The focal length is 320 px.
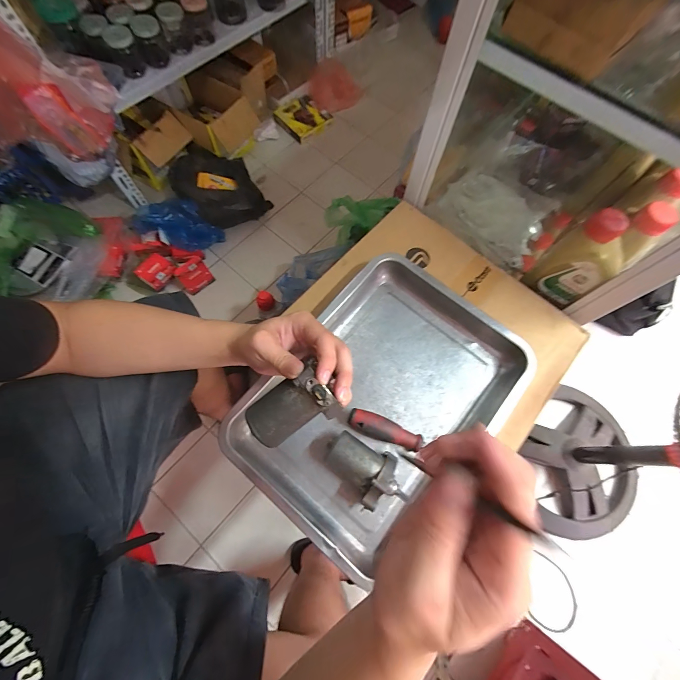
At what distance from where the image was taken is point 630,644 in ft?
3.000

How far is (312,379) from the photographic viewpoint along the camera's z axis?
11.50 inches

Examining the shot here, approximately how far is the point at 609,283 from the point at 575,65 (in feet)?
0.946

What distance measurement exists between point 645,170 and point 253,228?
1030 mm

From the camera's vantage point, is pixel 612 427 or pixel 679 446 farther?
pixel 612 427

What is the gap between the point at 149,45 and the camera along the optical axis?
2.802ft

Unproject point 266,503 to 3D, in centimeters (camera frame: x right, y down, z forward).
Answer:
(-19.1, 42.6, 82.3)

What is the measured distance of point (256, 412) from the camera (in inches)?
12.25

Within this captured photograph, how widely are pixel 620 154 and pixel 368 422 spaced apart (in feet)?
2.148

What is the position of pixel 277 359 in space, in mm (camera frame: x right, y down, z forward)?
(-61, 19, 310)

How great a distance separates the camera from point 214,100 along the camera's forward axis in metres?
1.172

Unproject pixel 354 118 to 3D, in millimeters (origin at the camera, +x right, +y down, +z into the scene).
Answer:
(60, -915, 1305)

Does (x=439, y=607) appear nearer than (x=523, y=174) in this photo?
Yes

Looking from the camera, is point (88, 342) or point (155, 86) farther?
point (155, 86)

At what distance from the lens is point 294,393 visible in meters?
0.303

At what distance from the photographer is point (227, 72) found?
3.805 feet

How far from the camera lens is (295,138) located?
4.093 ft

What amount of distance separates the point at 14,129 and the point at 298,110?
0.894 metres

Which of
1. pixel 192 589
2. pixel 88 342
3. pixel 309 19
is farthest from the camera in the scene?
pixel 309 19

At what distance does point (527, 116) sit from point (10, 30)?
44.70 inches

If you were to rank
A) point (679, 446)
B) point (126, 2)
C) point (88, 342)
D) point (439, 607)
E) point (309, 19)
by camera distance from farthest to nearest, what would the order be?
1. point (309, 19)
2. point (126, 2)
3. point (679, 446)
4. point (88, 342)
5. point (439, 607)

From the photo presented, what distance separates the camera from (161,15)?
0.843 metres

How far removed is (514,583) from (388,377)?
1.133ft
